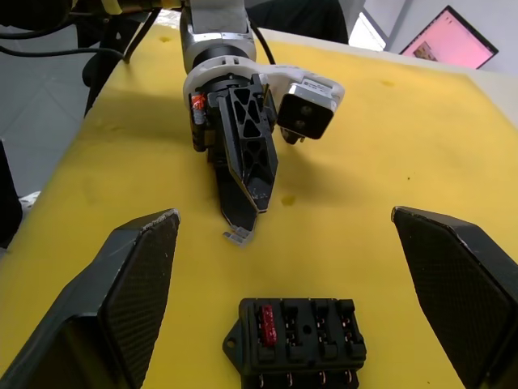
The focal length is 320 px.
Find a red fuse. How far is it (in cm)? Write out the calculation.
Location: (265, 322)
Edges: (264, 304), (271, 347)
Apparent size = √((271 − 264)² + (347 − 304)²) = 44 px
Actual size ≈ 2.0 cm
Distance from the camera = focal length × actual size / apparent size = 320 × 2.0 / 44 = 14.5 cm
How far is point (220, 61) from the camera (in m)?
0.222
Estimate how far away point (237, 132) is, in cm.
19.2
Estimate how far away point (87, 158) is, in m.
0.245
